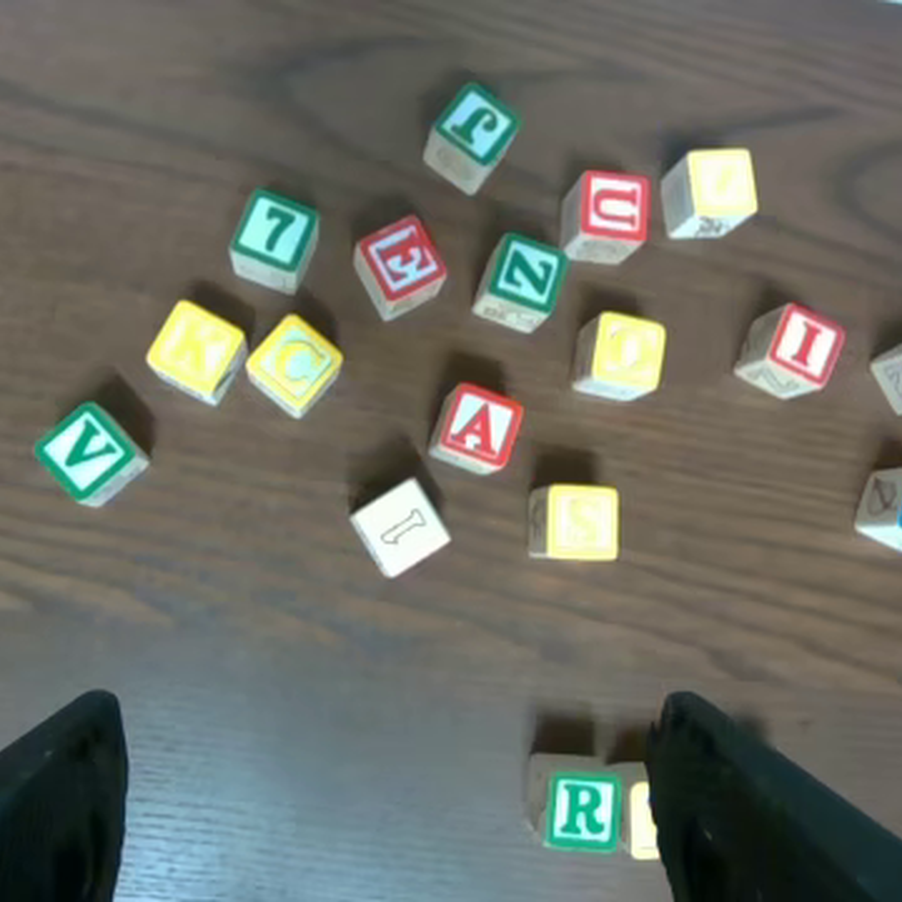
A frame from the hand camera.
- the green cube at x=88, y=452 depth along approach from the fingertips: 21.8 centimetres.
- the pale block at x=402, y=527 depth along approach from the fingertips: 21.3 centimetres.
- the green cube at x=88, y=452 L/R of the fingertips: Left.
